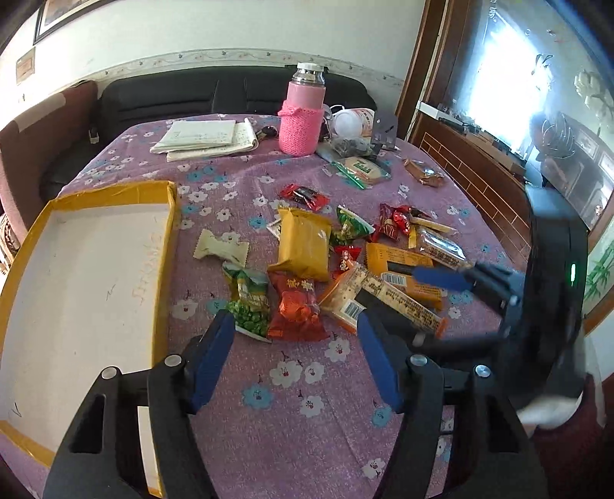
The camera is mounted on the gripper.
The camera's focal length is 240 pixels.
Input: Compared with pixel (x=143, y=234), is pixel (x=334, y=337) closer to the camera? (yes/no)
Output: yes
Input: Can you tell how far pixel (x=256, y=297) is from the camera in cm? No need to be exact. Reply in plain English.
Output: Close to 20 centimeters.
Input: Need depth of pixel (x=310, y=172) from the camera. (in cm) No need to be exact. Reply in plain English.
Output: About 39 centimeters from the camera.
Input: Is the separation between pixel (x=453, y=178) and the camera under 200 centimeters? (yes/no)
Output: yes
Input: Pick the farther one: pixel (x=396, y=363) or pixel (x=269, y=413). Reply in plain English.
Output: Pixel (x=269, y=413) is further.
